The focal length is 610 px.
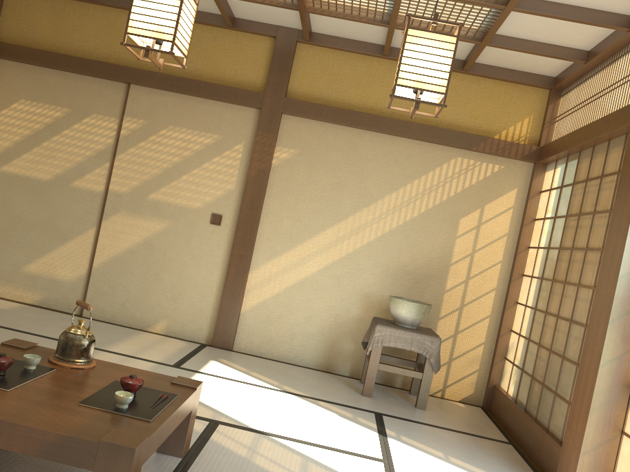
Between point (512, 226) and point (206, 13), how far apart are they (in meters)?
3.39

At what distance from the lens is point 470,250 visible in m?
5.54

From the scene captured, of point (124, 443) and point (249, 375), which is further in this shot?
point (249, 375)

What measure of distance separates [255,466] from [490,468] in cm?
160

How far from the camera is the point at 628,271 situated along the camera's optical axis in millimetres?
3412

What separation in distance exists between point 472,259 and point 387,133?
4.51 feet

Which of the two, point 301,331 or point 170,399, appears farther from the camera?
point 301,331

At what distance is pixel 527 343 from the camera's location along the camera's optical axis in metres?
4.95

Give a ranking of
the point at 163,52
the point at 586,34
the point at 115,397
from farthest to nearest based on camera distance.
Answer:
the point at 586,34, the point at 163,52, the point at 115,397

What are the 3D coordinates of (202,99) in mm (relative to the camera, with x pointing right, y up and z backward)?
(-1051, 1275, -5678)

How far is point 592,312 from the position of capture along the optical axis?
365 centimetres

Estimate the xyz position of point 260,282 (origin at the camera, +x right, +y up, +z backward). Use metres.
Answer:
(-0.51, -0.43, -5.63)

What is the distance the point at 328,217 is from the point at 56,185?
259cm

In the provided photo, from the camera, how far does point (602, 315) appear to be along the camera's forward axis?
3515mm

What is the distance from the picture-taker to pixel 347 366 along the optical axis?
5.59 metres

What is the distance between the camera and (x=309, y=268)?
5.61 meters

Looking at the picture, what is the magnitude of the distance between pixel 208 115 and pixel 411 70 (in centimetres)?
345

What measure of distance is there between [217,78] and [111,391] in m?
3.73

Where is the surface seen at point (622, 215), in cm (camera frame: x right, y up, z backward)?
(175, 12, -353)

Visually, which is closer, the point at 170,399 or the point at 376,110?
the point at 170,399

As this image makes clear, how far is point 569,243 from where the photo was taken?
4.51 meters

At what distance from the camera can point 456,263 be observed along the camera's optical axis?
5.55 meters

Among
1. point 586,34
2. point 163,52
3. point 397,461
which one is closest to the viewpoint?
point 163,52
